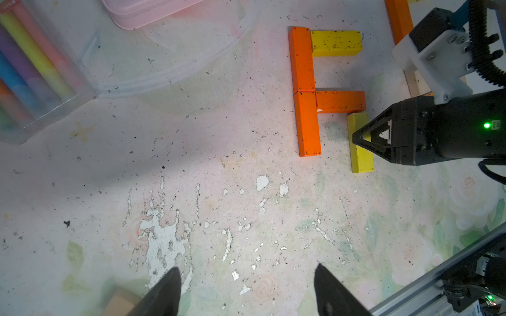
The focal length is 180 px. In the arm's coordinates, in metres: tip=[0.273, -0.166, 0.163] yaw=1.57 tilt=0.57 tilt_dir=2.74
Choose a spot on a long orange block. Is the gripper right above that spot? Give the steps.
Long orange block: at (332, 101)
Where the gripper would land: (220, 215)
Offset right in the picture ≈ 0.167 m
Offset up in the picture ≈ 0.155 m
Picture right, in the arm's axes = (cos(yaw), sin(yaw)) = (cos(1.57), sin(1.57)) = (0.001, 1.000)
Picture up, in the arm's axes = (-sin(yaw), cos(yaw)) = (-1.000, 0.001)
Move = offset right × picture right + offset up × picture up = 0.167 × (0.001, 1.000) + 0.155 × (-1.000, 0.001) = (-0.155, 0.167) m
Target = tip + move = (0.273, -0.166) + (-0.155, 0.167) = (0.118, 0.001) m
Distance to move = √((-0.155)² + 0.167²) = 0.228 m
Lined up (within 0.02 m)? 0.228 ≥ 0.02, so no
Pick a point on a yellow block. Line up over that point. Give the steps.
Yellow block: at (332, 43)
Where the gripper would land: (220, 215)
Offset right in the picture ≈ 0.167 m
Offset up in the picture ≈ 0.239 m
Picture right, in the arm's axes = (cos(yaw), sin(yaw)) = (cos(1.57), sin(1.57)) = (0.001, 1.000)
Picture up, in the arm's axes = (-sin(yaw), cos(yaw)) = (-1.000, 0.001)
Move = offset right × picture right + offset up × picture up = 0.167 × (0.001, 1.000) + 0.239 × (-1.000, 0.001) = (-0.239, 0.167) m
Target = tip + move = (0.273, -0.166) + (-0.239, 0.167) = (0.034, 0.001) m
Distance to move = √((-0.239)² + 0.167²) = 0.292 m
Lined up before moving (within 0.02 m)? 0.292 ≥ 0.02, so no
